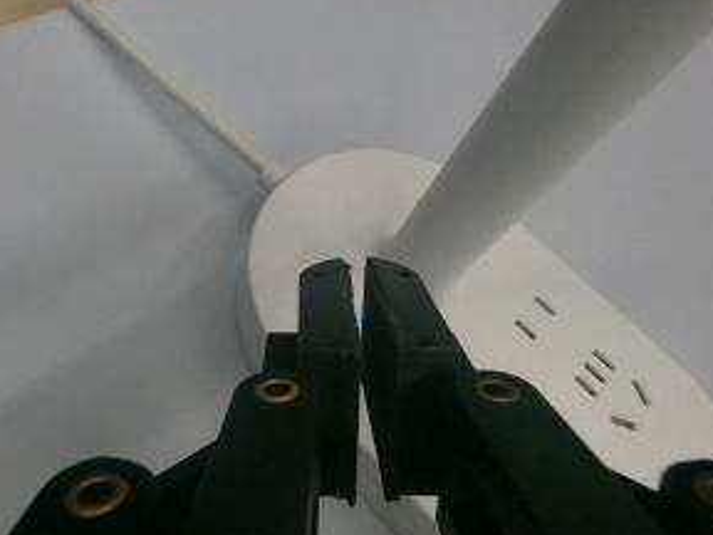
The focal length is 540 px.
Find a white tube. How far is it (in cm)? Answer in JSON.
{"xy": [630, 21], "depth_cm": 7.8}
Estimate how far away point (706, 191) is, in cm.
26.8
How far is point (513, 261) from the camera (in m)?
0.18
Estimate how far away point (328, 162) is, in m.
0.18
